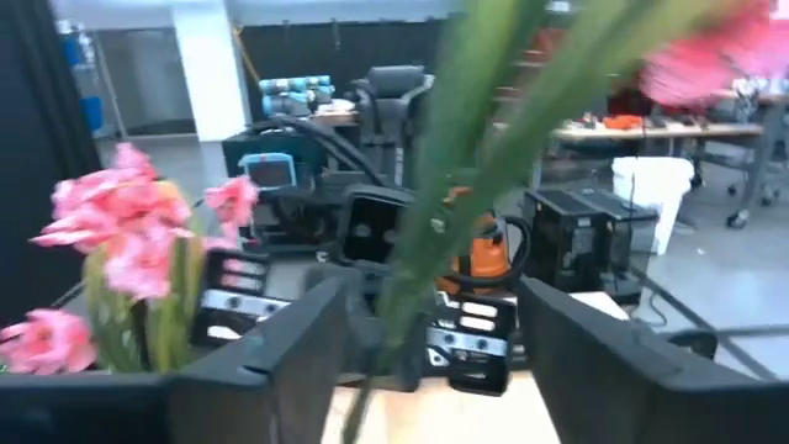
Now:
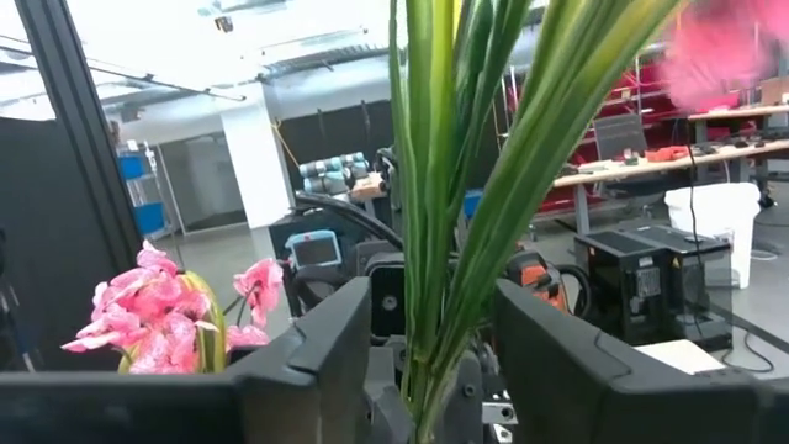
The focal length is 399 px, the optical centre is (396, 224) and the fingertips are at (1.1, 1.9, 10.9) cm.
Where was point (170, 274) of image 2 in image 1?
[147, 179]
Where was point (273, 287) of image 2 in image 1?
[246, 204]
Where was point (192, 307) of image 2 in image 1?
[168, 214]
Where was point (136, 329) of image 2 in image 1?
[110, 230]
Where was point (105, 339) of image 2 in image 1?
[76, 237]
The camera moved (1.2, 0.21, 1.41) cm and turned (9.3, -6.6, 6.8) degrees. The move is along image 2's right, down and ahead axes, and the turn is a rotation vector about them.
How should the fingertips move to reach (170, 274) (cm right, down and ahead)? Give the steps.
Same point in image 1: (147, 179)
Lens distortion: small
With the camera's turn undone = (147, 179) rotated by (-9.3, 6.6, -6.8) degrees = (207, 270)
Shift in x = 207 - 170 = 37 px
Pixels from centre = 207 - 396 = -189 px
Depth = (focal length × move right - pixels from centre × move ahead) / shift = (399 × 1.2 - (-189) × 1.41) / 37 = (478.8 - (-266.49)) / 37 = 745.29 / 37 = 20.1 cm
Right of the camera = (x - centre x) × depth / focal length = (170 - 396) × 20.1 / 399 = -11.4 cm
Down from the camera = (y - centre y) × depth / focal length = (274 - 224) × 20.1 / 399 = 2.5 cm
Offset = (right, down, depth) - fingertips = (-11.4, 2.5, 20.1) - (1.1, 1.9, 10.9) = (-12.5, 0.6, 9.2) cm
Is that point where the fingertips would close? no
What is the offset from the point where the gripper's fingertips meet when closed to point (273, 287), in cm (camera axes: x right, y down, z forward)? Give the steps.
Same point in image 1: (246, 204)
Lens distortion: small
With the camera's turn undone = (246, 204) rotated by (-9.3, 6.6, -6.8) degrees = (298, 283)
Shift in x = 298 - 273 = 25 px
Pixels from centre = 298 - 396 = -98 px
Depth = (focal length × move right - pixels from centre × move ahead) / shift = (399 × 1.2 - (-98) × 1.41) / 25 = (478.8 - (-138.18)) / 25 = 616.98 / 25 = 24.7 cm
Right of the camera = (x - centre x) × depth / focal length = (273 - 396) × 24.7 / 399 = -7.6 cm
Down from the camera = (y - centre y) × depth / focal length = (287 - 224) × 24.7 / 399 = 3.9 cm
Offset = (right, down, depth) - fingertips = (-7.6, 3.9, 24.7) - (1.1, 1.9, 10.9) = (-8.7, 2.0, 13.8) cm
Is that point where the fingertips would close? no
